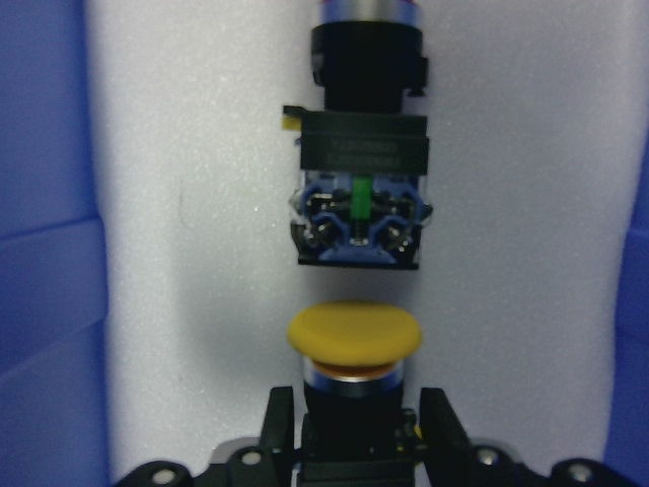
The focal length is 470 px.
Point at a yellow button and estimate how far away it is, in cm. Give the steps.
Location: (346, 334)
Edges: (288, 333), (421, 333)
Size in the image = 421 - 288 = 133 px
Actual size ≈ 3.7 cm
Distance from the camera = focal length * actual size / size in the image = 470 * 3.7 / 133 = 13.1 cm
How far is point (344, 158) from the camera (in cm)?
11.7
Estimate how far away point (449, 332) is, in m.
0.16
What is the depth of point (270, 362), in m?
0.16
